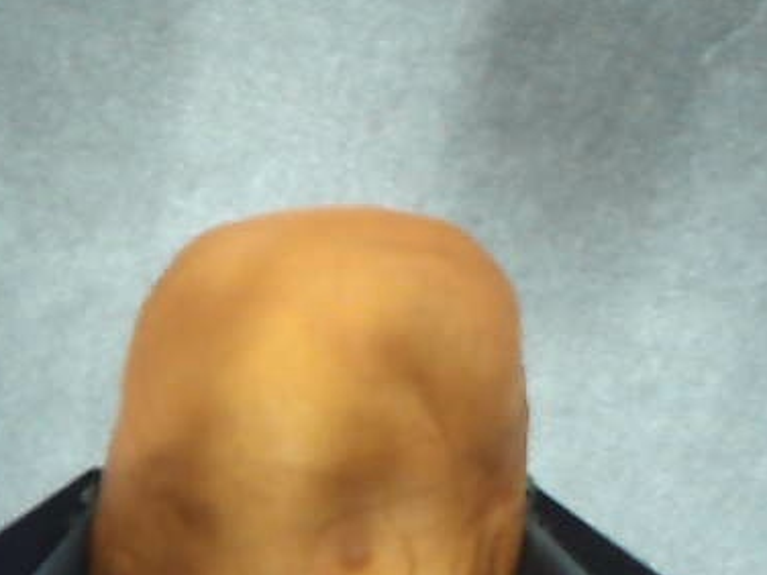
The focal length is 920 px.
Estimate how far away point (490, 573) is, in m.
0.103
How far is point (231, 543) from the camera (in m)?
0.093
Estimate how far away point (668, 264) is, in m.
0.259
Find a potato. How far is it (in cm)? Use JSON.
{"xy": [309, 516], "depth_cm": 9.2}
